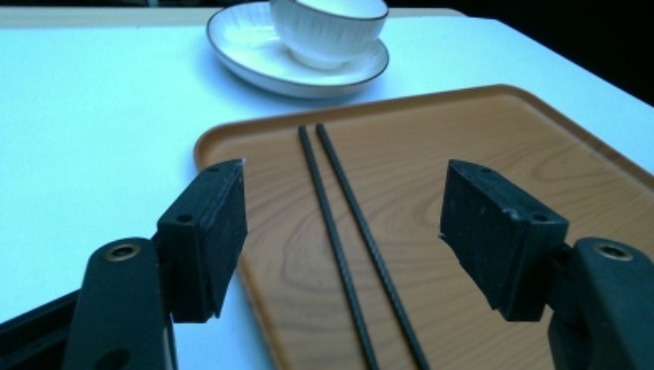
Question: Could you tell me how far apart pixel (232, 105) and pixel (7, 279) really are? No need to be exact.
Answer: ~0.19 m

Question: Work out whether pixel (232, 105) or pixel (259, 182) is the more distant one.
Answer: I think pixel (232, 105).

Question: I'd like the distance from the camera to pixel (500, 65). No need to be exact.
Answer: Roughly 0.48 m.

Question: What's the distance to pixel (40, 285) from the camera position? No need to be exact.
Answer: The depth is 0.17 m.

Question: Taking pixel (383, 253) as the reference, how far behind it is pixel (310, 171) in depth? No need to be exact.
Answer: It's 0.04 m farther away.

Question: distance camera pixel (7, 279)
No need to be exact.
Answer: About 0.16 m from the camera.

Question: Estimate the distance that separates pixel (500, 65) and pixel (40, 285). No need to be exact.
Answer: Straight line: 0.53 m.

